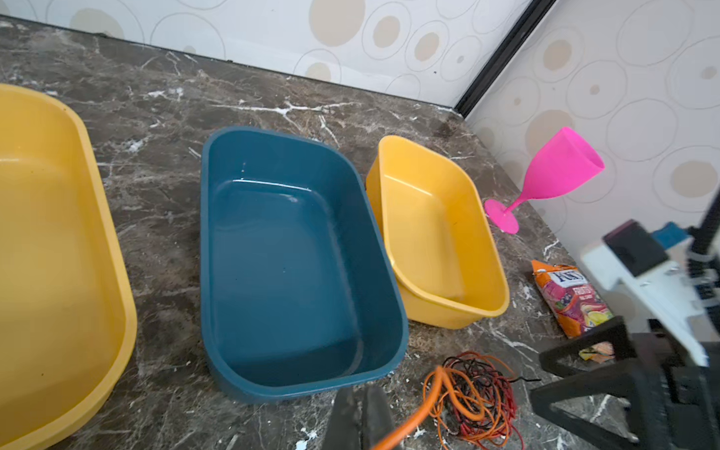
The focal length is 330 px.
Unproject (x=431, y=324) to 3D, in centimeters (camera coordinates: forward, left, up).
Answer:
(36.7, -7.9, -10.1)

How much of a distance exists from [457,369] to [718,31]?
2.109ft

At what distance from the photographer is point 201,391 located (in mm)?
247

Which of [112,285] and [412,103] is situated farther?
[412,103]

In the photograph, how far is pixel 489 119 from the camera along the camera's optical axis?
83.0cm

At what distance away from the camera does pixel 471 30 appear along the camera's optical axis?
0.70m

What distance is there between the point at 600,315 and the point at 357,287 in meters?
0.41

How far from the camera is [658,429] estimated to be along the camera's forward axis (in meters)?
0.21

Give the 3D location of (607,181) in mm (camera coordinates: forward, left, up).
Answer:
(644, -480, 79)

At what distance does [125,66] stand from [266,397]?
410mm

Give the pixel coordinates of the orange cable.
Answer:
(401,431)

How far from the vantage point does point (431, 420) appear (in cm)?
31.7

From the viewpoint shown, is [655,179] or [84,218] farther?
[655,179]

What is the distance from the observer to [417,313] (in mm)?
347

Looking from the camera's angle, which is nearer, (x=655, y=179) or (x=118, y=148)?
(x=118, y=148)

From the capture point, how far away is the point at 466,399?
1.103 ft

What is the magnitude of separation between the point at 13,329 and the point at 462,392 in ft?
1.19

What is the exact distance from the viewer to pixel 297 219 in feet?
1.24
